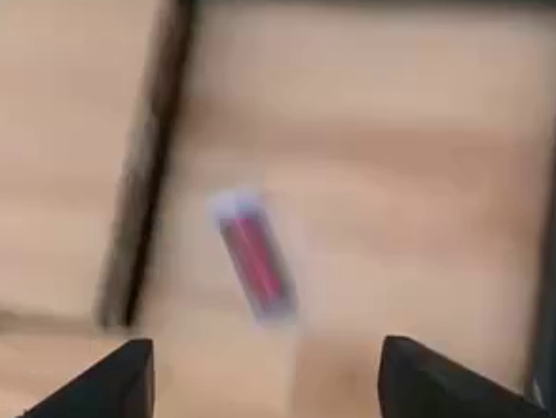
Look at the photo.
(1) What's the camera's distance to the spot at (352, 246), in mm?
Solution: I'd say 321 millimetres.
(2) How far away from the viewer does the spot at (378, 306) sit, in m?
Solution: I'd estimate 0.313 metres.
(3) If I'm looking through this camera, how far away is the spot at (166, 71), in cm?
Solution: 32.9 centimetres.
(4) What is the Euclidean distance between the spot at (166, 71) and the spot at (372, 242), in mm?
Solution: That's roughly 141 millimetres.
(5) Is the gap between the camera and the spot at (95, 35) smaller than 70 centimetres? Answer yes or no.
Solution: yes
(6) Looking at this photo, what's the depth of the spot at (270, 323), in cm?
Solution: Looks like 31.8 centimetres.
